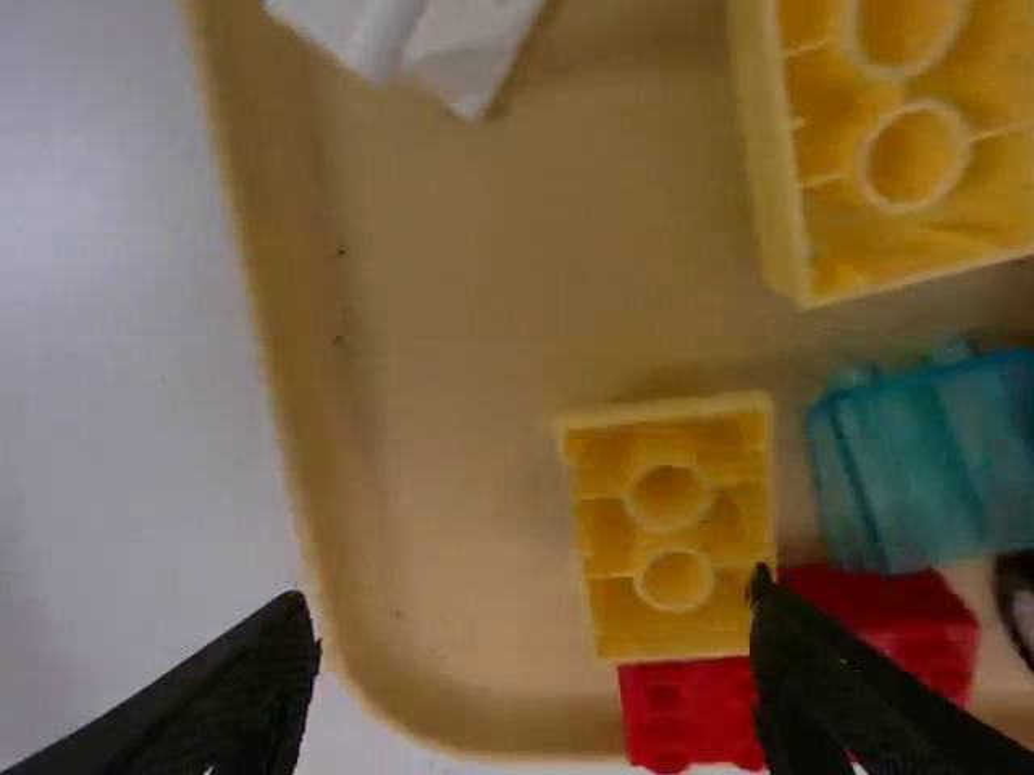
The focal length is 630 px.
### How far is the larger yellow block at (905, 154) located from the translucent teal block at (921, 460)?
Estimated: 5.2 cm.

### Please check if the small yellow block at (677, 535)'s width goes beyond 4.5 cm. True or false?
False.

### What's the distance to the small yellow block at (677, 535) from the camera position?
Roughly 10.5 cm from the viewpoint.

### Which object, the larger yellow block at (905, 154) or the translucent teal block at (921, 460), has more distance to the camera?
The translucent teal block is deeper.

